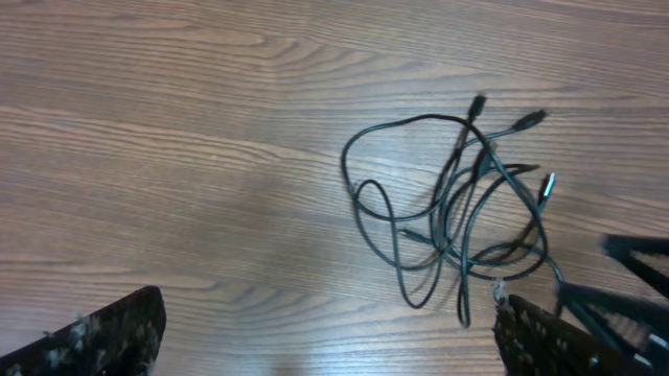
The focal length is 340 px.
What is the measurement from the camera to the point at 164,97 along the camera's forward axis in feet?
1.263

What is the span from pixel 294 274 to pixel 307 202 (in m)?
0.084

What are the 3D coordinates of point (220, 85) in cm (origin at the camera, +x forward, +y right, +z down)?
(38.7, -13.2, -11.8)

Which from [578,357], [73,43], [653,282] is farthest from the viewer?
[73,43]

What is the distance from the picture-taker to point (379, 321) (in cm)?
39.0

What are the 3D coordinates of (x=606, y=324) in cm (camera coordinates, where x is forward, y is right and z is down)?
(24.8, 20.0, 10.0)

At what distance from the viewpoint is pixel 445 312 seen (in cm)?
39.2

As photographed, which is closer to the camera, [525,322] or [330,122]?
[525,322]

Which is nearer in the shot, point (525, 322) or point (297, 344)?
point (525, 322)

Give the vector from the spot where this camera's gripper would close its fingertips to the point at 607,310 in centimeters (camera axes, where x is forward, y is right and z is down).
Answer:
(15.0, 19.9, 5.5)

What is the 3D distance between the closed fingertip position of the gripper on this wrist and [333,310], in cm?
31.2

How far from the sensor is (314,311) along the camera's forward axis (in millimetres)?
388

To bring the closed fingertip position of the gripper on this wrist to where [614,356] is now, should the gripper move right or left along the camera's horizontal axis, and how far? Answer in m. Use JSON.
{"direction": "right", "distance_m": 0.053}

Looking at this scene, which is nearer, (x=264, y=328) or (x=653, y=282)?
(x=653, y=282)

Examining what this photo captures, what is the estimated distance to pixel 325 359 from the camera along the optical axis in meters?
0.388

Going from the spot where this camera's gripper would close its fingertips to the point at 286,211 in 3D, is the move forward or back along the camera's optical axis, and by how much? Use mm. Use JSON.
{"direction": "forward", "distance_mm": 292}

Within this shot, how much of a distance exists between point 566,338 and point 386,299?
33.6cm

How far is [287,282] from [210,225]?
10.9 centimetres

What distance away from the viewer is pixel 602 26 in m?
0.400

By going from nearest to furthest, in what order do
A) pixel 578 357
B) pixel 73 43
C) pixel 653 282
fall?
pixel 578 357
pixel 653 282
pixel 73 43

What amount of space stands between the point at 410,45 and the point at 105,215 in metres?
0.400

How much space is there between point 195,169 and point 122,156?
8.5 cm

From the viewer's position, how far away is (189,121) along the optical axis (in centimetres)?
38.5

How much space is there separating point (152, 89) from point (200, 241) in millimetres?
182

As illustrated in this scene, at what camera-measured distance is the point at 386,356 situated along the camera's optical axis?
390 mm

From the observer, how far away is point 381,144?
391mm

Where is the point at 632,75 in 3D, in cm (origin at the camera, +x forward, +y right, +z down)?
(40.0, 35.4, -13.5)
